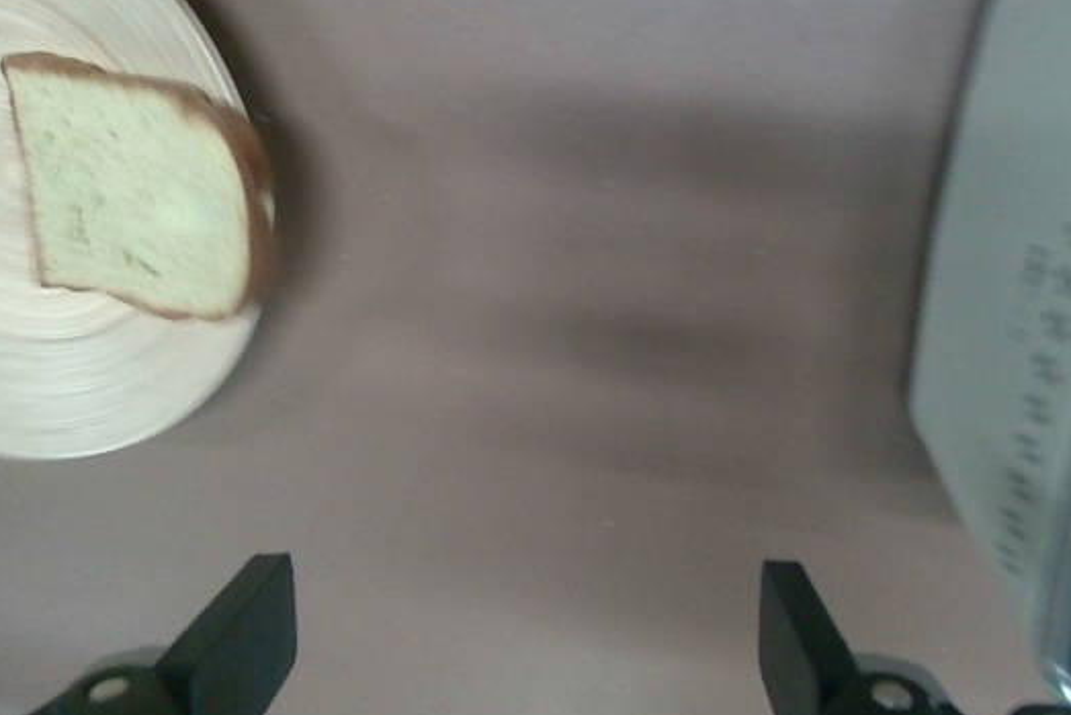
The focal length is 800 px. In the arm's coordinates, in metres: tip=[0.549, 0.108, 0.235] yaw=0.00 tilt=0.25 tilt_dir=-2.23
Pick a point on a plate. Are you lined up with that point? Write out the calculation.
Plate: at (41, 373)
Where the gripper would land: (632, 265)
Gap right in the picture ≈ -0.319 m
Gap up in the picture ≈ -0.063 m
Picture right, in the arm's axes = (cos(yaw), sin(yaw)) = (cos(0.00), sin(0.00)) = (1.000, 0.000)
Picture up, in the arm's axes = (-sin(yaw), cos(yaw)) = (0.000, 1.000)
Move = gap right * picture right + gap up * picture up = -0.319 * (1.000, 0.000) + (-0.063) * (0.000, 1.000) = (-0.319, -0.063) m
Target = tip + move = (0.549, 0.108) + (-0.319, -0.063) = (0.230, 0.045) m
Distance to move = sqrt((-0.319)^2 + (-0.063)^2) = 0.325 m
Lined up (within 0.02 m)? 0.325 >= 0.02, so no
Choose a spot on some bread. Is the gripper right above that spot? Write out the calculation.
Bread: at (146, 173)
Where the gripper would land: (632, 265)
Gap right in the picture ≈ -0.214 m
Gap up in the picture ≈ 0.052 m
Picture right, in the arm's axes = (cos(yaw), sin(yaw)) = (cos(0.00), sin(0.00)) = (1.000, 0.000)
Picture up, in the arm's axes = (-sin(yaw), cos(yaw)) = (0.000, 1.000)
Move = gap right * picture right + gap up * picture up = -0.214 * (1.000, 0.000) + 0.052 * (0.000, 1.000) = (-0.214, 0.052) m
Target = tip + move = (0.549, 0.108) + (-0.214, 0.052) = (0.335, 0.160) m
Distance to move = sqrt((-0.214)^2 + 0.052^2) = 0.220 m
Lined up (within 0.02 m)? 0.220 >= 0.02, so no
